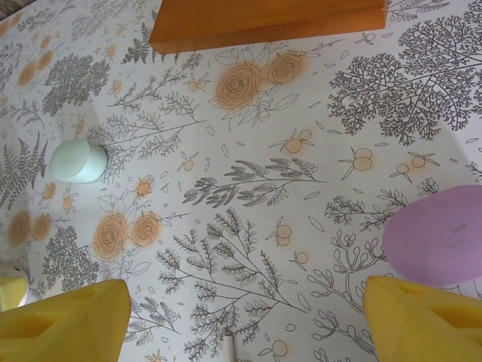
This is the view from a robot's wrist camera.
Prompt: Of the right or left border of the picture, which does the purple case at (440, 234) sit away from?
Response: left

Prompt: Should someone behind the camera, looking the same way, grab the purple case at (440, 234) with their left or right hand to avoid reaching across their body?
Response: right

